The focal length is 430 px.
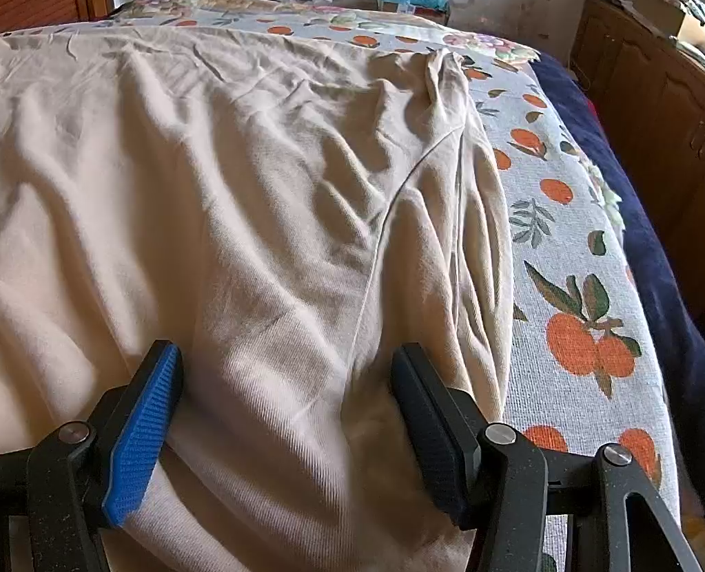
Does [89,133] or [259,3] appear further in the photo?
[259,3]

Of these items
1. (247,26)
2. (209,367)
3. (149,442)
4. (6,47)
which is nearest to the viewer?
(149,442)

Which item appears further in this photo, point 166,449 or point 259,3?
point 259,3

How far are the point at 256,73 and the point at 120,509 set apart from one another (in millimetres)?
218

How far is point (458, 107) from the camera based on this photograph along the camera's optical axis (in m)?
0.197

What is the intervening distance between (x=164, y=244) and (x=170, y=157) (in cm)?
4.4

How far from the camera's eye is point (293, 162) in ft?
0.515

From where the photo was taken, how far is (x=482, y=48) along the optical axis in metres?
1.092

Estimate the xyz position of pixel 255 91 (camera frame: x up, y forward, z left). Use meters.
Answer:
(0.098, 0.195, 0.047)

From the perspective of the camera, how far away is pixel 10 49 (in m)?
0.239

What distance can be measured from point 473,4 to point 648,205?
1200mm

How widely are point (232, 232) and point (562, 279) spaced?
0.128 metres

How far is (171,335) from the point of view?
11.9 centimetres

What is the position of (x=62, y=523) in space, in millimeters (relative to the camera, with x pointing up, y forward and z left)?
(-40, 48, 43)

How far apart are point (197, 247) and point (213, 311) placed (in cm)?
2.9

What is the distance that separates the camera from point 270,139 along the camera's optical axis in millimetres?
164

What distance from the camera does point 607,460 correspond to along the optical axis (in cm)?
7.1

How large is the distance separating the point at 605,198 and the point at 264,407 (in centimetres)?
80.3

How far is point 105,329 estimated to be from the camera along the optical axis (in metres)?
0.115

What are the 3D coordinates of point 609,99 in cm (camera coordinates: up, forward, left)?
(73.1, 142.5, -111.5)

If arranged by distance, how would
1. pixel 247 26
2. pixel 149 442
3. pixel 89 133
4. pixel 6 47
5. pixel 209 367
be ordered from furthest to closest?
pixel 247 26 > pixel 6 47 > pixel 89 133 > pixel 209 367 > pixel 149 442

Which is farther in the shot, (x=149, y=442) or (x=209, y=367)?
(x=209, y=367)

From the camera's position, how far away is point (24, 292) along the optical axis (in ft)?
0.368
